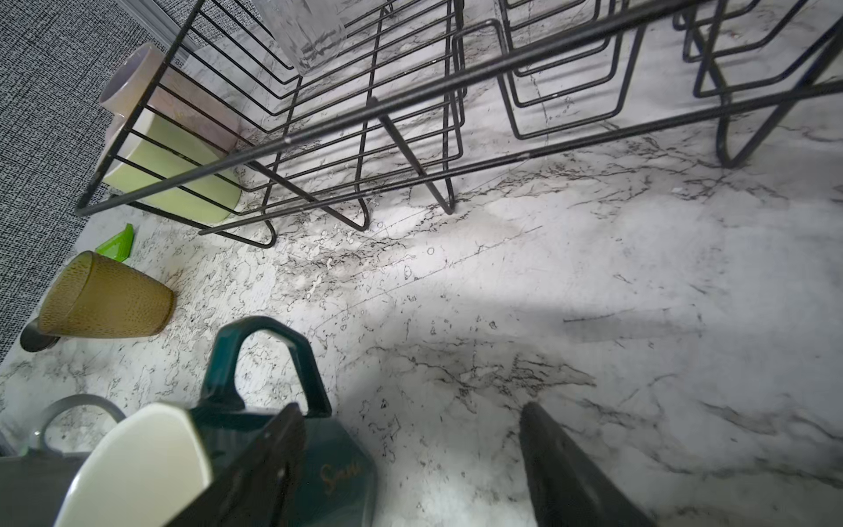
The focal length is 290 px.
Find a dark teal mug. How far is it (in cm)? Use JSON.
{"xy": [335, 492], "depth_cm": 12.7}
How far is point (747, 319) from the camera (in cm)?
13.1
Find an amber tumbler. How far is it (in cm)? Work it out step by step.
Pixel: (103, 301)
Edge pixels: (104, 337), (110, 259)
Span in pixels = sqrt((110 - 104)^2 + (337 - 259)^2) = 78 px
True span ≈ 6.9 cm
Depth = focal length * true span / span in pixels = 290 * 6.9 / 78 = 25.7 cm
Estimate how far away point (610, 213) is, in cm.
17.1
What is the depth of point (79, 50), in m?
0.579
